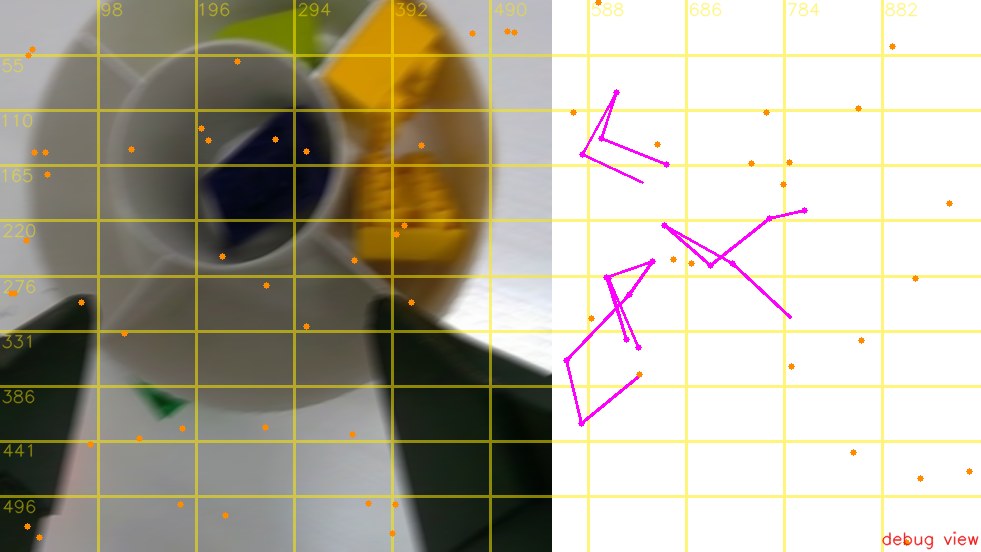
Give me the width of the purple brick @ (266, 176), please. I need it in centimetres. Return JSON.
{"estimate_cm": 3.3}
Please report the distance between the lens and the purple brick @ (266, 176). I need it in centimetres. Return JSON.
{"estimate_cm": 19.7}
